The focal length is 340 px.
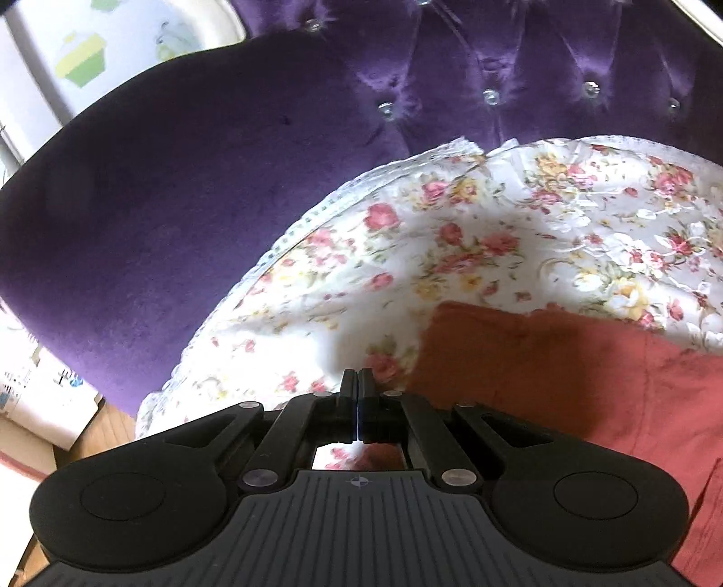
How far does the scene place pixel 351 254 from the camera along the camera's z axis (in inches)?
8.67

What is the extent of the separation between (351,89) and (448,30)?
11.2cm

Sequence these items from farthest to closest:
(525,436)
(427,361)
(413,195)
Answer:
1. (413,195)
2. (427,361)
3. (525,436)

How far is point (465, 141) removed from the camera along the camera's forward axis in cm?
27.9

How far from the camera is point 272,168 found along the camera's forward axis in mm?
235

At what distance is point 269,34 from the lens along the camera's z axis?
222 millimetres

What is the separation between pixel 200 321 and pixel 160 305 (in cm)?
3.2

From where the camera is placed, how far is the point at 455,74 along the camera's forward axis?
257 millimetres

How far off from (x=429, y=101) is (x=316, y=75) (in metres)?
0.11

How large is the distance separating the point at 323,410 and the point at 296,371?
81 millimetres

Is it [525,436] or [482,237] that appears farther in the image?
[482,237]

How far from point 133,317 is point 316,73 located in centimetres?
24.2

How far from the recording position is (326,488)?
57mm

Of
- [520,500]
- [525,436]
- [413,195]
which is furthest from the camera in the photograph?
[413,195]

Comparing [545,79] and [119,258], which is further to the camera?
[545,79]

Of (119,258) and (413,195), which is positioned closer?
(119,258)

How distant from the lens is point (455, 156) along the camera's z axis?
265 mm

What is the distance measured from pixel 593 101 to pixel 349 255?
0.30 metres

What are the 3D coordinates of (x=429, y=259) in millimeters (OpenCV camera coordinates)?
(43, -27, 201)

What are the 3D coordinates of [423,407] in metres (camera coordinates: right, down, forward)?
(0.019, 0.031, 0.094)

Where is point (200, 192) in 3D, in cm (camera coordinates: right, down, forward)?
(-11.0, -7.7, 20.7)

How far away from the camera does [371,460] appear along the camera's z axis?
5.26 inches

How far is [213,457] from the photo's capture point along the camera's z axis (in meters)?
0.06
